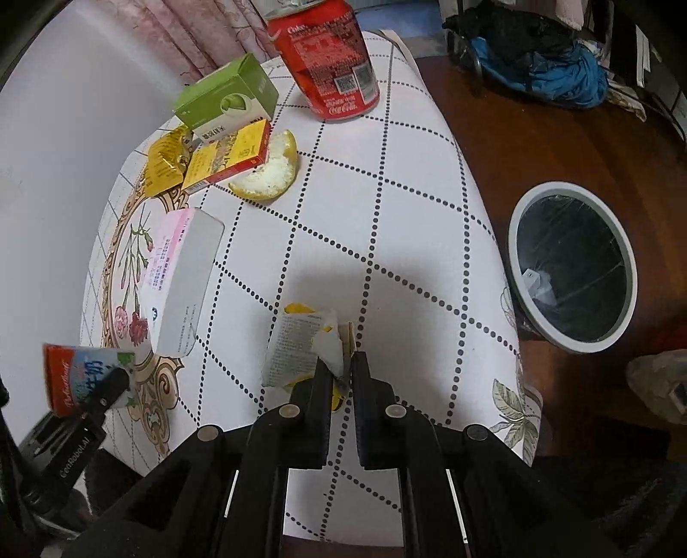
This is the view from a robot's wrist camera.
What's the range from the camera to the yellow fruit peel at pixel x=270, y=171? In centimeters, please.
About 18.3 cm
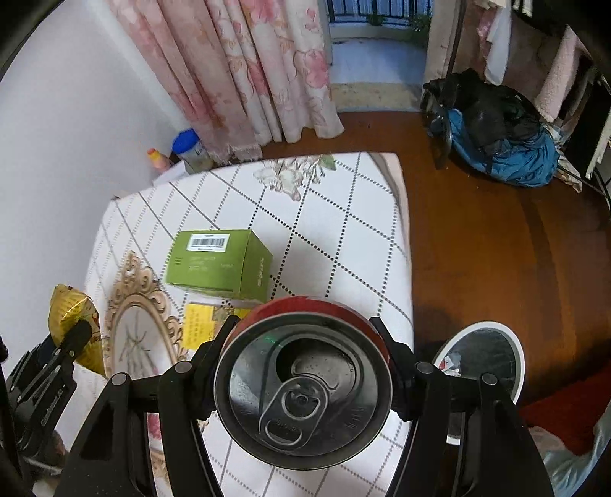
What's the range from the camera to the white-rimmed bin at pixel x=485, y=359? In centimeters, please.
About 40.4 cm
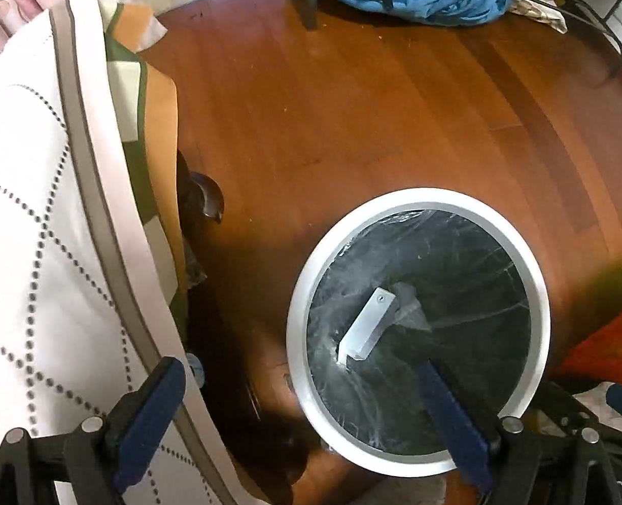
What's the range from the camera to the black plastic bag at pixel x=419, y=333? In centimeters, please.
About 45.5 cm
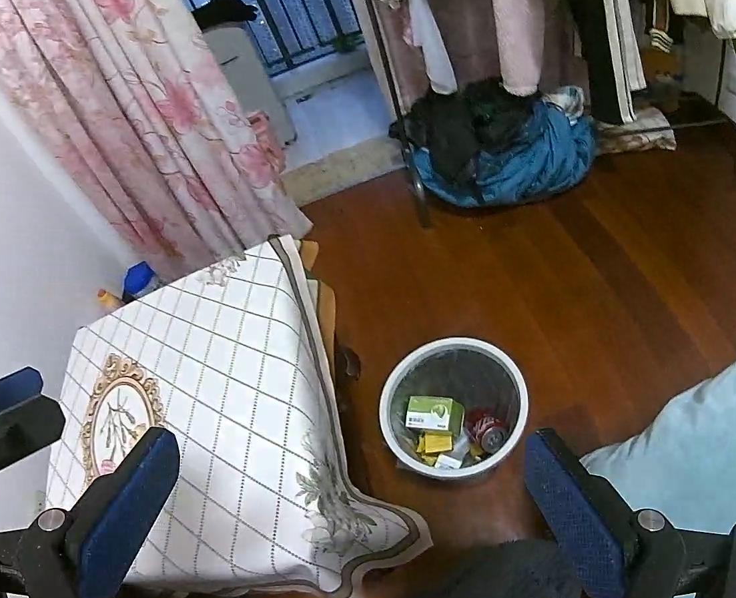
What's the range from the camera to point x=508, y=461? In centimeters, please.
About 81.2 cm
